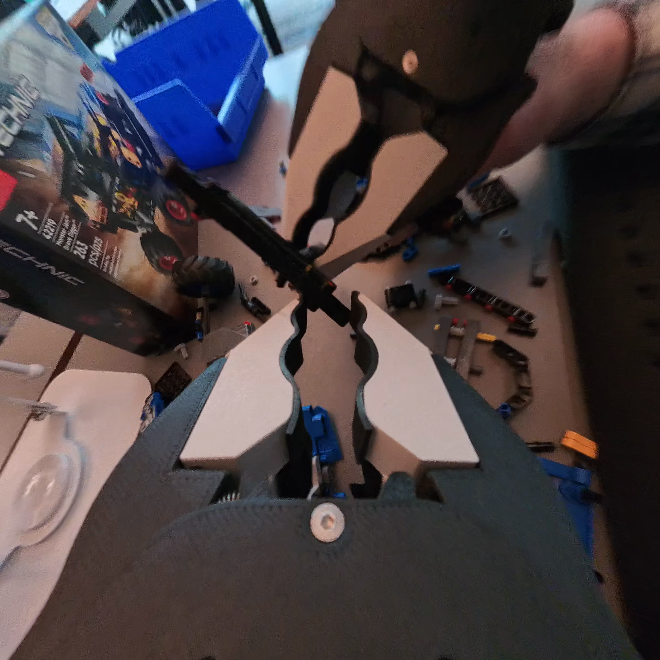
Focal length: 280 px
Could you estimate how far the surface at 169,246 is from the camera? 11.4 inches
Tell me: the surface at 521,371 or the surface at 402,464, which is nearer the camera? the surface at 402,464
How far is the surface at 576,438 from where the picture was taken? 6.0 inches
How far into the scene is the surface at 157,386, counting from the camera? 10.7 inches
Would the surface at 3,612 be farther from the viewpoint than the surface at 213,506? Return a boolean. true
